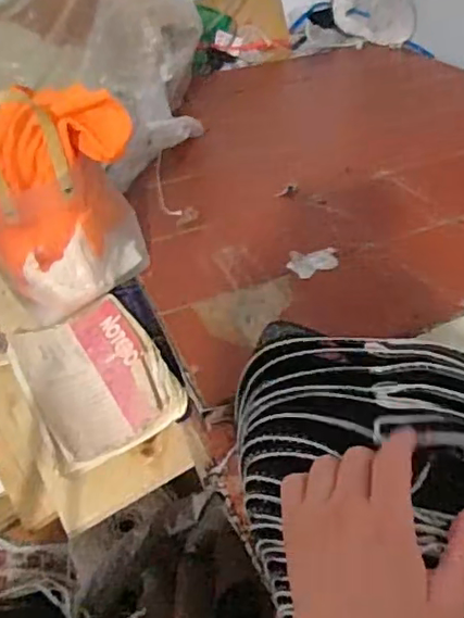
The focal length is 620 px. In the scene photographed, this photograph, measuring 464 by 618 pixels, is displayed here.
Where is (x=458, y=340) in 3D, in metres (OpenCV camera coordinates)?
(0.223, 0.029, 0.619)

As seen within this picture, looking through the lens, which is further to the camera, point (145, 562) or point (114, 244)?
point (145, 562)

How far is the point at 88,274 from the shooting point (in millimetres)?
681

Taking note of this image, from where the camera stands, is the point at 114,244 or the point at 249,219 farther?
the point at 249,219

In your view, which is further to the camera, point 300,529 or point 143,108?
point 143,108

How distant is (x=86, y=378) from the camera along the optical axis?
66.4cm

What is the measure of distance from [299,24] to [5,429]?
115.3 centimetres

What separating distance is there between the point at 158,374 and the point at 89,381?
3.12 inches

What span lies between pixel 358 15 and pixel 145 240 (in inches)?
38.89

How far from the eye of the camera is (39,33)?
96.2 cm

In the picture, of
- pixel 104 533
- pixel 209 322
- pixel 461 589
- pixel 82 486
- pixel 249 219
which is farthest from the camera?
pixel 104 533

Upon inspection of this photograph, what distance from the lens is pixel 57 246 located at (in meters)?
0.658

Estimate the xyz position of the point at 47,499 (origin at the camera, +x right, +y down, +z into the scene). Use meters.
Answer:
(-0.172, 0.175, 0.596)

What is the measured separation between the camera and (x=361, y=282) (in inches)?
27.46

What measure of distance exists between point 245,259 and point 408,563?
0.450 meters

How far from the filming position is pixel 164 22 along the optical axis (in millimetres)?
906

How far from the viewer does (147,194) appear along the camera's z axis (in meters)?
0.908

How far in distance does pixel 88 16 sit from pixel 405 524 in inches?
36.20

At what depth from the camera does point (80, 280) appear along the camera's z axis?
67.7cm

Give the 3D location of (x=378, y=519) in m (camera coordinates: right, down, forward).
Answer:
(0.081, 0.115, 0.353)

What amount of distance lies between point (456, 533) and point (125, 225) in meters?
0.513

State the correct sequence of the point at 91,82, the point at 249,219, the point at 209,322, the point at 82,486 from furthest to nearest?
the point at 91,82 → the point at 249,219 → the point at 209,322 → the point at 82,486

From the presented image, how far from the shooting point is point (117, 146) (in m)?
0.597
